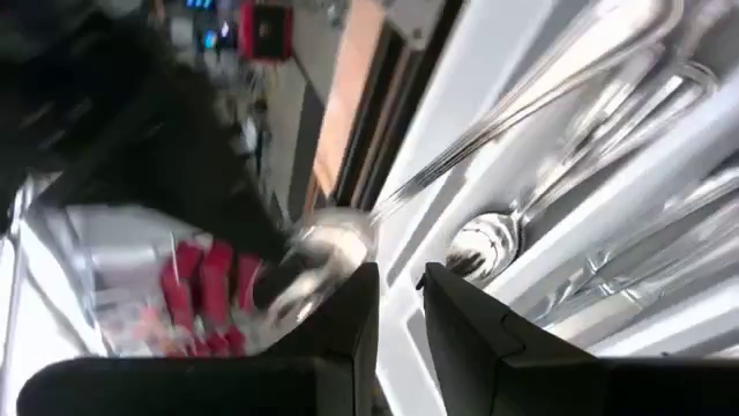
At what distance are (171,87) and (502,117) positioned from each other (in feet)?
0.620

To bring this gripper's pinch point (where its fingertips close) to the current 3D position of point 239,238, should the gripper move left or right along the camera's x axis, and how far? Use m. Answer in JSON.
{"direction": "left", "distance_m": 0.063}

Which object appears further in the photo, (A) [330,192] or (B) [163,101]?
(A) [330,192]

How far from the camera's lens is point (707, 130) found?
15.2cm

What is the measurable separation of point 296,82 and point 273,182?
1372 mm

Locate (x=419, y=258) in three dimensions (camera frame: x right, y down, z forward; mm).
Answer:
(40, 39, 314)

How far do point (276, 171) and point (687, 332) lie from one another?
400.0cm

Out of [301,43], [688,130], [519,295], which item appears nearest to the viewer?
[688,130]

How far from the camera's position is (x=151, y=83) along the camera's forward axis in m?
0.117

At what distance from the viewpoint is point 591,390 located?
3.8 cm

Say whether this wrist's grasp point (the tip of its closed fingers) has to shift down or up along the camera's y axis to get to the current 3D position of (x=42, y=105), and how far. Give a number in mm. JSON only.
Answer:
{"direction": "up", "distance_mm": 49}

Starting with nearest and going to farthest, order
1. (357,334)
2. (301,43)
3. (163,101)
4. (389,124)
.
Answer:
1. (357,334)
2. (163,101)
3. (389,124)
4. (301,43)

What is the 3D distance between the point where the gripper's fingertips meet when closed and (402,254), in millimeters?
233

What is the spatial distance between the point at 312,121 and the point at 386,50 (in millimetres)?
2618

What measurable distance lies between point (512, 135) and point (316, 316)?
197mm

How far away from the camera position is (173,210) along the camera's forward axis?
13.4 cm

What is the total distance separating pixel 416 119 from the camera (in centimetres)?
26.9

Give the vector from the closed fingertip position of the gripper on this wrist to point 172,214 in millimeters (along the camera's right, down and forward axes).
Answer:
(-82, -18, 24)

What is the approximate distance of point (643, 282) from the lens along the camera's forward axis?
181mm

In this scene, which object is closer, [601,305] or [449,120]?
[601,305]

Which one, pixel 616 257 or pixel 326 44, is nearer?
pixel 616 257

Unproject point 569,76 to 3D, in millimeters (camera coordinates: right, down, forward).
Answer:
(106, -72, 198)

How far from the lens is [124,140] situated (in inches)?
4.67

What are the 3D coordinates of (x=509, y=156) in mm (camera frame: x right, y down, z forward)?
(87, -35, 237)

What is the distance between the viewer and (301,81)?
9.650 feet

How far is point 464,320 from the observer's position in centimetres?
7.2

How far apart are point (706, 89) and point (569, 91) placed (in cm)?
6.1
